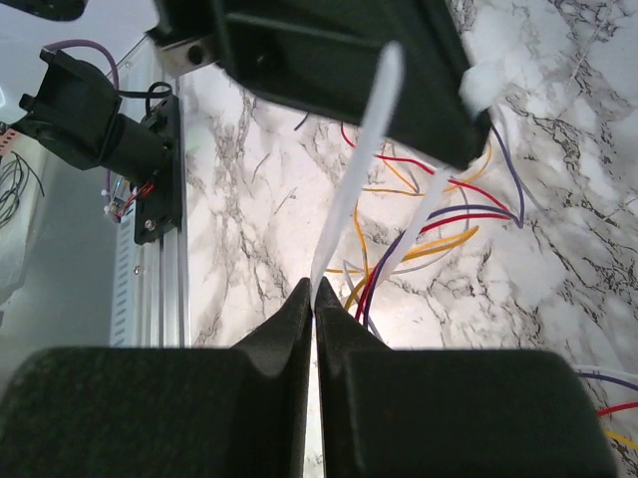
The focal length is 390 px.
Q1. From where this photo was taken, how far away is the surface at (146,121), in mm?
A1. That's 496 millimetres.

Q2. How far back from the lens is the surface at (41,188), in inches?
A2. The depth is 24.6 inches.

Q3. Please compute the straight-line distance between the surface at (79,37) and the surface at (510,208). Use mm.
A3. approx 732 millimetres

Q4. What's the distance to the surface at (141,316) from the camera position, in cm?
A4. It's 38.7 centimetres away.

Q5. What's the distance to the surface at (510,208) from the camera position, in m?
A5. Its depth is about 0.222 metres.

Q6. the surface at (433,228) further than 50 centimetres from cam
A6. No.

